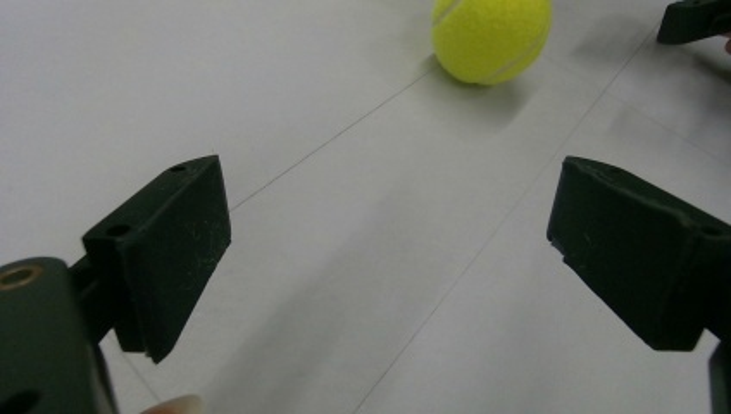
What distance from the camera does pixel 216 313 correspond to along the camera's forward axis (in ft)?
0.449

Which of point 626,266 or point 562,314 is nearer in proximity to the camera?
point 626,266

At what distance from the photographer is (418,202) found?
18.1cm

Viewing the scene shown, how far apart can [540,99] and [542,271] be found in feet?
0.419

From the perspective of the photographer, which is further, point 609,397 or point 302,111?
point 302,111

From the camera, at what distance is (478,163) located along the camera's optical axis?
0.202 metres

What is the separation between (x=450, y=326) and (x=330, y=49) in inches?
6.94

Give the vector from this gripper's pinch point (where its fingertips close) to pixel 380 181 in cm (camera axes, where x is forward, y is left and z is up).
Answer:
(7.6, -0.2, 0.8)

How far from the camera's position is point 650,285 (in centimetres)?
6.8

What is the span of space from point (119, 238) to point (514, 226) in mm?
167

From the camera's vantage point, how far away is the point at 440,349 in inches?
5.70

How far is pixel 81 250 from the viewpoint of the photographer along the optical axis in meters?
0.139

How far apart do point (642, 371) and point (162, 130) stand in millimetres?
237

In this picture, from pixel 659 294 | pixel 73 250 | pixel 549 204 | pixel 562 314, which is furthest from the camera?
pixel 549 204

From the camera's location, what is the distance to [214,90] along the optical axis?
19.6 centimetres

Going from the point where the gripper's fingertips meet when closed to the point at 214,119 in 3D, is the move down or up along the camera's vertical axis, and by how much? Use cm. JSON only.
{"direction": "up", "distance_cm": 3.9}

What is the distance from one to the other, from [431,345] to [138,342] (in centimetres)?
10.7

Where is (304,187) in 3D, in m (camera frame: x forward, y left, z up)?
(0.173, 0.028, 0.009)

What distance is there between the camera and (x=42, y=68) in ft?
0.601

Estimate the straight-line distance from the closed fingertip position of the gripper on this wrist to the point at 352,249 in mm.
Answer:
59

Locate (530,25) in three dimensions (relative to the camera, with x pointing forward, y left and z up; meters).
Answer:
(0.192, -0.085, 0.094)

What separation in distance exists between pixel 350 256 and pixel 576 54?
0.821ft

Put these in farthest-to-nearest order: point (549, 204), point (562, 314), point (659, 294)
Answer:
point (549, 204) > point (562, 314) > point (659, 294)

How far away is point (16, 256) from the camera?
0.134 metres

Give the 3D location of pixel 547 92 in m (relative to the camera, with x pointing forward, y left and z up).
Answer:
(0.250, -0.122, 0.077)

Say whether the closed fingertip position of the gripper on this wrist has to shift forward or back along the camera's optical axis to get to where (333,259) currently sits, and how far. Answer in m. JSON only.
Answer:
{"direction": "forward", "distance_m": 0.049}

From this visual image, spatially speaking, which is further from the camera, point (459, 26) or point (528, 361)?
point (459, 26)
